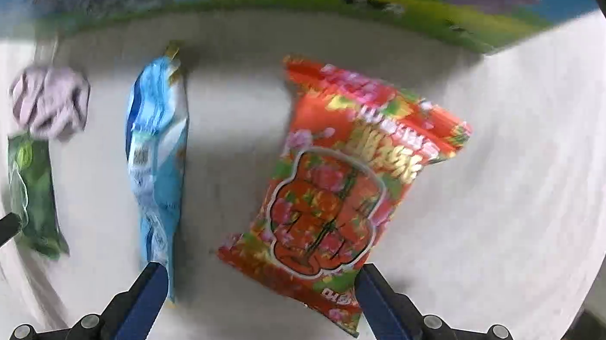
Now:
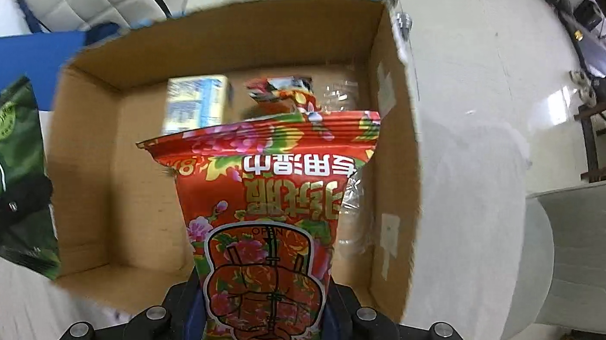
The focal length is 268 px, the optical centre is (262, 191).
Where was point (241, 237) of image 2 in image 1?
moved
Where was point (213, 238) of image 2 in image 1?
moved
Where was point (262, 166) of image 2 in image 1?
moved
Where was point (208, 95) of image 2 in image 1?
out of view
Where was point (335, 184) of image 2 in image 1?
moved
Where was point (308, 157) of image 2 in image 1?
moved
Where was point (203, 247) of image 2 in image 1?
moved
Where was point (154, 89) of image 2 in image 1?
out of view
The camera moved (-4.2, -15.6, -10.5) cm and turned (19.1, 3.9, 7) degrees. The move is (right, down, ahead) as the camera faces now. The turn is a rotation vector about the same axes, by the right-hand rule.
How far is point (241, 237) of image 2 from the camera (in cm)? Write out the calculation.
In image 1: it moved, so can't triangulate
Depth ≈ 8.1 cm
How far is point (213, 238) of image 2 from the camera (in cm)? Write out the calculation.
In image 1: it moved, so can't triangulate
Depth ≈ 8.2 cm
